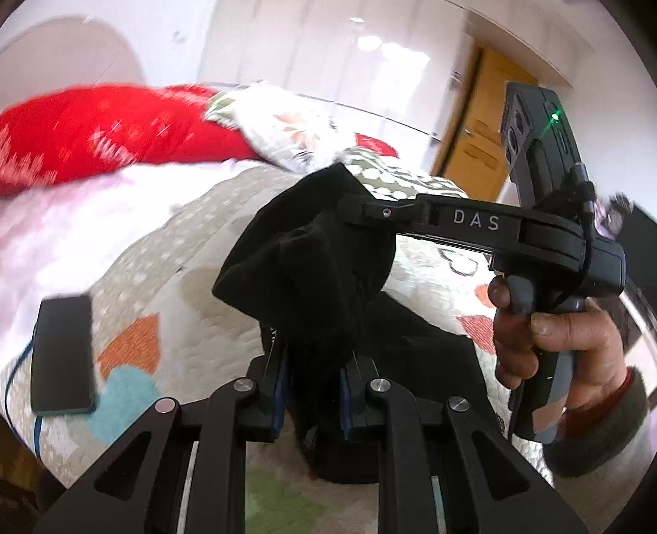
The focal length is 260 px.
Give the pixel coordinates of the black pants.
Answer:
(307, 261)

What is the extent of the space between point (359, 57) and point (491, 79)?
1.515 metres

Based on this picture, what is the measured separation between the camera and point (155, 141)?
0.487 metres

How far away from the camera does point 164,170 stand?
20.20 inches

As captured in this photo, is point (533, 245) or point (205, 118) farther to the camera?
point (205, 118)

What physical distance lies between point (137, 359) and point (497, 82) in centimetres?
328.3

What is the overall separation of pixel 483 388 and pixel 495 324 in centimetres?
20.4

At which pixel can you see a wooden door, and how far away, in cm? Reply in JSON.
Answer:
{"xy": [486, 130], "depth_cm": 216.3}

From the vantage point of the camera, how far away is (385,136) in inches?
76.40

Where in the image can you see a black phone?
(61,353)

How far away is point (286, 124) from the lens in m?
0.651

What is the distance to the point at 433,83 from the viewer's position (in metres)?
1.646

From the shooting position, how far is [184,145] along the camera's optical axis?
551 mm

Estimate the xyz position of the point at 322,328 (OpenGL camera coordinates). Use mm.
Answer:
(-2, -23, -95)

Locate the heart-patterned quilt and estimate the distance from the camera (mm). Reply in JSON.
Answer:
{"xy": [188, 286], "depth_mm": 287}

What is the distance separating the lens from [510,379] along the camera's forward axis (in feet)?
0.392

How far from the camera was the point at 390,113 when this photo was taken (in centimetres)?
182.5

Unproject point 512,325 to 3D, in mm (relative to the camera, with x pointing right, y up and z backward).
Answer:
(102, -32, -116)

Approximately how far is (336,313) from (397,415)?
43 mm

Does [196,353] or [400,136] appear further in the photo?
[400,136]

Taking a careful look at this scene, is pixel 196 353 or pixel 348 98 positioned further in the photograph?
pixel 348 98
